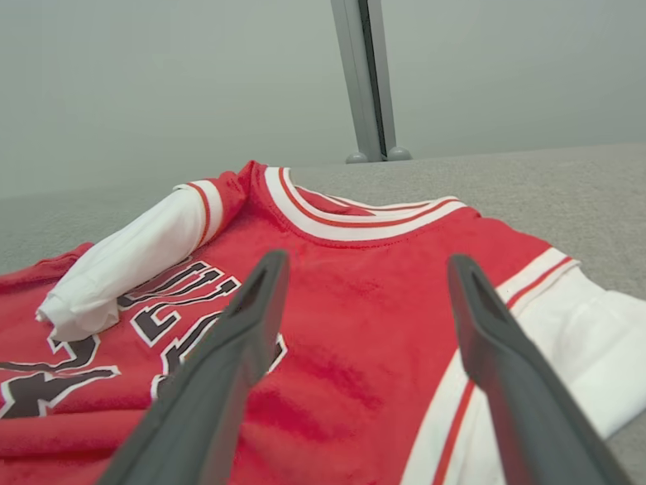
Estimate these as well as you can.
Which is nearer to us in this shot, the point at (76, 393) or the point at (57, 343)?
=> the point at (76, 393)
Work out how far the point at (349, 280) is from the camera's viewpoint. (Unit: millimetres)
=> 227 mm
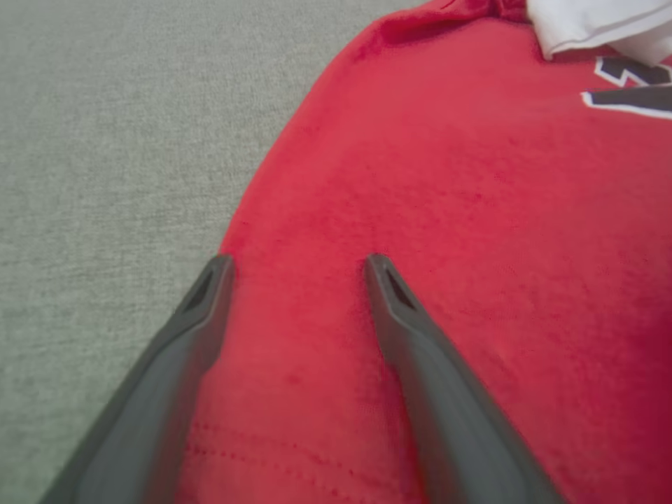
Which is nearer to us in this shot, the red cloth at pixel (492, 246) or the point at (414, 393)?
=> the point at (414, 393)
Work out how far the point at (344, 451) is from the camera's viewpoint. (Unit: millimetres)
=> 76 mm
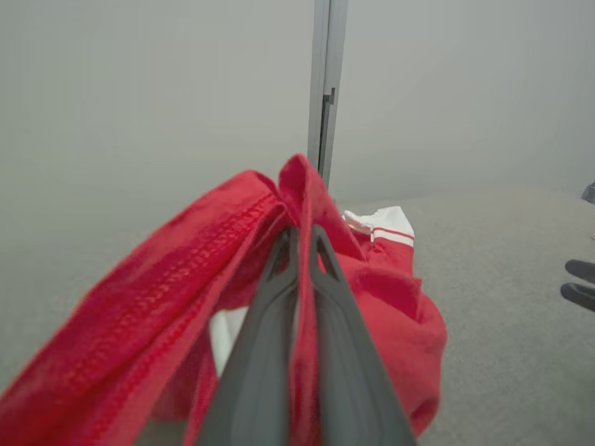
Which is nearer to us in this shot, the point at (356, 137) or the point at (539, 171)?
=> the point at (356, 137)
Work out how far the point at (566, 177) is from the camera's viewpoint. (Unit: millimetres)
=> 980 mm
